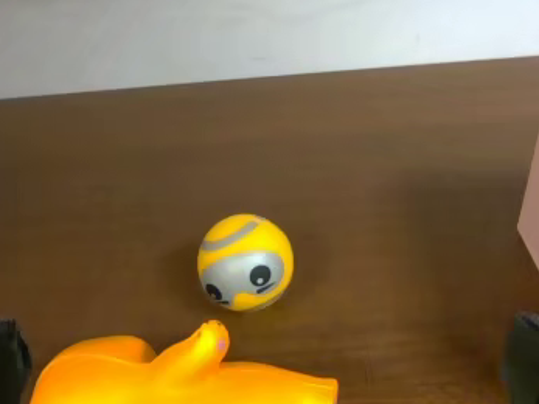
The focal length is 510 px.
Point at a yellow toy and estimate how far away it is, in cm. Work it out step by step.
Location: (115, 397)
Endpoints: (38, 382), (336, 382)
Apparent span = 336 - 38 = 298 px
Actual span ≈ 13.2 cm
Distance from the camera = focal length × actual span / apparent span = 510 × 13.2 / 298 = 22.6 cm
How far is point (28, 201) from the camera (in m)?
0.45
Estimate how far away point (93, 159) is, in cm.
49.4
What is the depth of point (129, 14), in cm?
58.8
